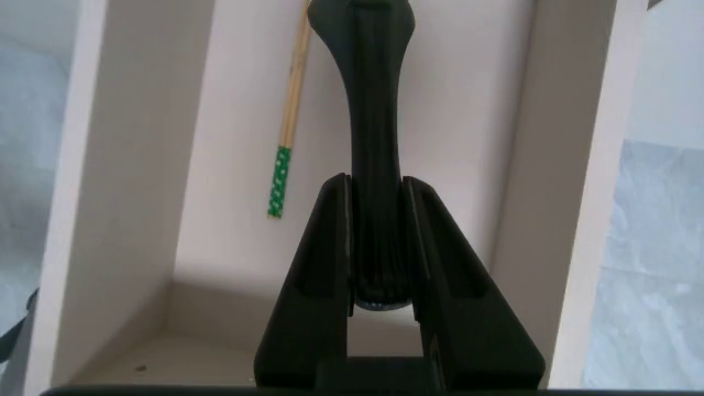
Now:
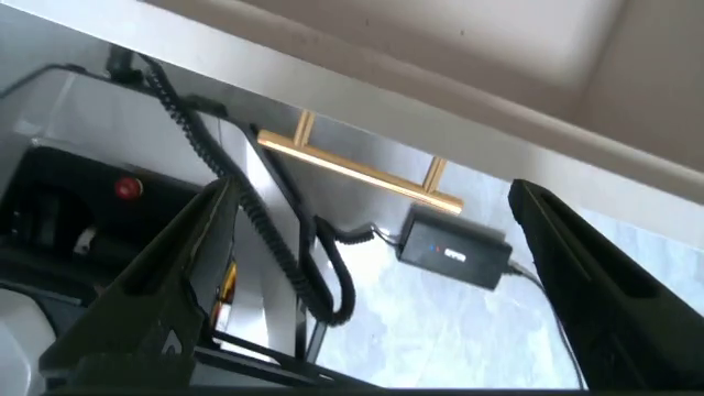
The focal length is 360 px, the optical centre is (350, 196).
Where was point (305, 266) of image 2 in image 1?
out of view
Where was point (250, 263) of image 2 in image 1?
out of view
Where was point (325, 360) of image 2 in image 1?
out of view
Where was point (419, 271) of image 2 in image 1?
out of view
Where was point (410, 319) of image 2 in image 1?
out of view
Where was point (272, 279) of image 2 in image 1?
out of view
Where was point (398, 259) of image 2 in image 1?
out of view
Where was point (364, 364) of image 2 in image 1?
out of view
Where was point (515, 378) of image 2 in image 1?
out of view
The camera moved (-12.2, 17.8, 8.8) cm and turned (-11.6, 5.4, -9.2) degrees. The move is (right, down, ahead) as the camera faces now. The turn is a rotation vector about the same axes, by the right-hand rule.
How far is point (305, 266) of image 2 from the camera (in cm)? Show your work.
Match in image 1: out of view, so can't triangulate
Depth: about 50.4 cm
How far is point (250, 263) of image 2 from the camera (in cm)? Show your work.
Match in image 1: out of view, so can't triangulate
Depth: about 48.4 cm
